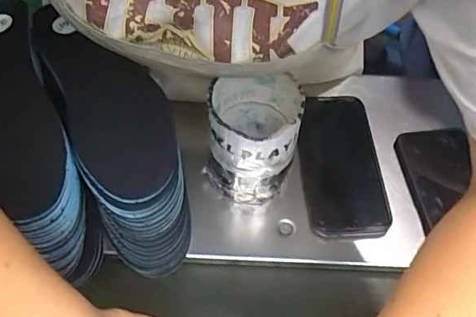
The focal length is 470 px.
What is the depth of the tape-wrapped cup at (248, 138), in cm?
44.8
